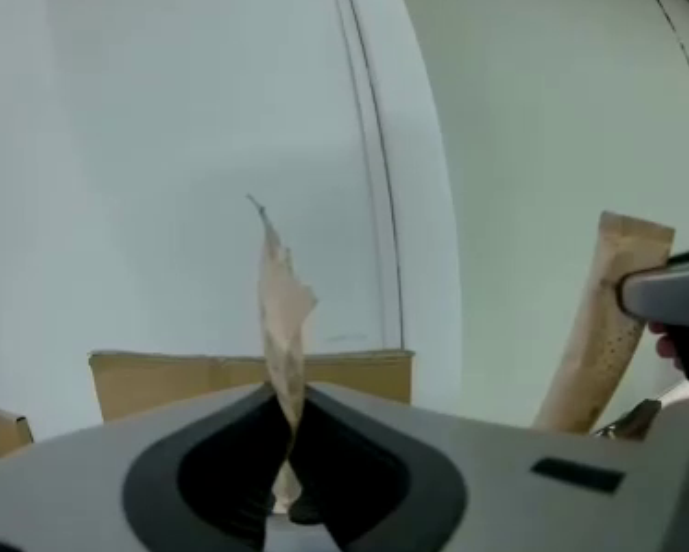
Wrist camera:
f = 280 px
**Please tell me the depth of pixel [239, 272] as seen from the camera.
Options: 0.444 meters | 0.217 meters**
0.444 meters

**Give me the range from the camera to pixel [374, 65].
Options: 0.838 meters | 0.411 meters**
0.411 meters

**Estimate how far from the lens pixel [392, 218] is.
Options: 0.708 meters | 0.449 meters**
0.449 meters

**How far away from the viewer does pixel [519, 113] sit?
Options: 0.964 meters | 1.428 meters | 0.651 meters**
0.651 meters

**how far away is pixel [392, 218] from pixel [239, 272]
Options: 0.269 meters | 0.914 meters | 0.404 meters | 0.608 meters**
0.269 meters

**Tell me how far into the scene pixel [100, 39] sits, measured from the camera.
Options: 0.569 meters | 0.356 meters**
0.356 meters

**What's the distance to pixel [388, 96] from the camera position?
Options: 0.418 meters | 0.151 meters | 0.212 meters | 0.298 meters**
0.418 meters

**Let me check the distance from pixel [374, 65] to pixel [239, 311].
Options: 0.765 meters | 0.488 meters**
0.488 meters

